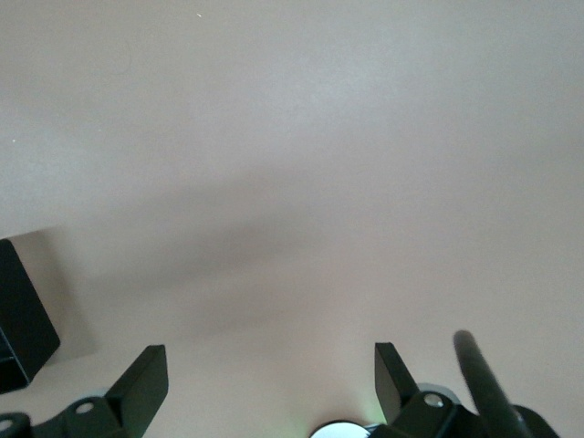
Between the spot at (x=453, y=409) and the spot at (x=49, y=367), how much farther out is the latter?
Answer:
About 22.8 inches.
Which has the larger depth value, the spot at (x=328, y=410) or the spot at (x=319, y=24)?
Answer:
The spot at (x=328, y=410).
What's the camera's distance to the spot at (x=270, y=332)?
Answer:
About 26.4 inches.
For this image, is the spot at (x=49, y=147) less than 10 inches away from the camera? Write 1 for yes and 0 for no.
Answer:
0
Estimate, in the real 3D scene, the distance from the spot at (x=319, y=24) to the spot at (x=453, y=409).
Answer:
About 22.4 inches.
What's the 3D distance the spot at (x=49, y=147) to the spot at (x=328, y=410)?
Answer:
About 27.9 inches.
